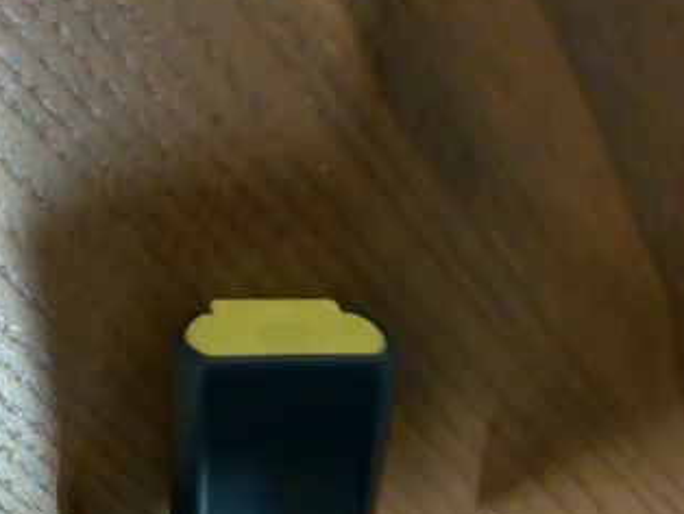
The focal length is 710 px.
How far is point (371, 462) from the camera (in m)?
0.078
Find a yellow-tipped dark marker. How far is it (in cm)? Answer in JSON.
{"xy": [282, 360], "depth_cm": 7.2}
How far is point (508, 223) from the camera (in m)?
0.088
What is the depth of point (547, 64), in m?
0.081
